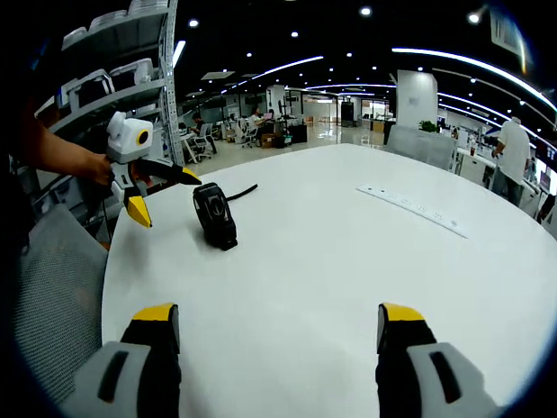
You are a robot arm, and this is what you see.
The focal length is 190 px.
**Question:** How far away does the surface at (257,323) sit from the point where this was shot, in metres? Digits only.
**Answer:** 0.169

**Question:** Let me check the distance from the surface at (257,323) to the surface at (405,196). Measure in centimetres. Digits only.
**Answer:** 43.9

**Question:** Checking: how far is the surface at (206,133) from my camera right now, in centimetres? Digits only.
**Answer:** 419.9

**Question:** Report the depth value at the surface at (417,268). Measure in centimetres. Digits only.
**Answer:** 20.8

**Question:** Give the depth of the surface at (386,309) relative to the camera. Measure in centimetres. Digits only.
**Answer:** 8.3

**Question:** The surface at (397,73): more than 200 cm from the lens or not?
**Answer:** yes

